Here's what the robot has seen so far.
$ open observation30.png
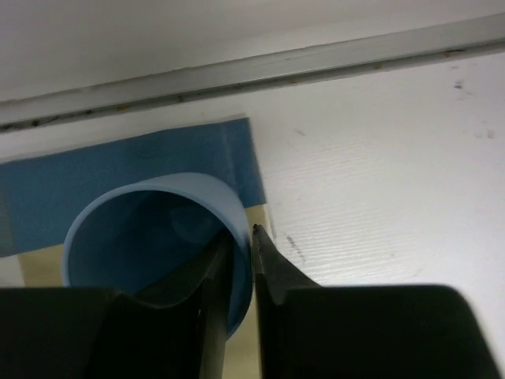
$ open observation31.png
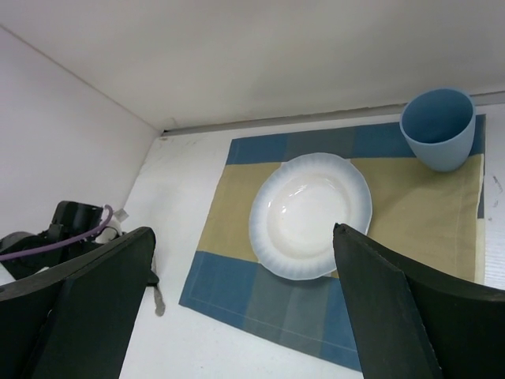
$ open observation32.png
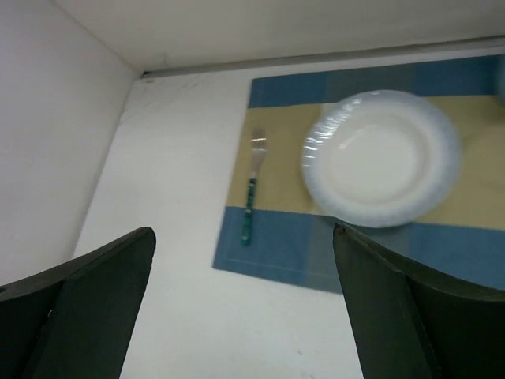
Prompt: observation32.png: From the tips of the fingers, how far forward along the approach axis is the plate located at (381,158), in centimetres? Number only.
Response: 24.9

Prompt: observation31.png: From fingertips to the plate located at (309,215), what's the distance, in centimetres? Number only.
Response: 37.3

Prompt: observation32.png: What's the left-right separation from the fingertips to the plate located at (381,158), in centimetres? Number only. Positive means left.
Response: -19.4

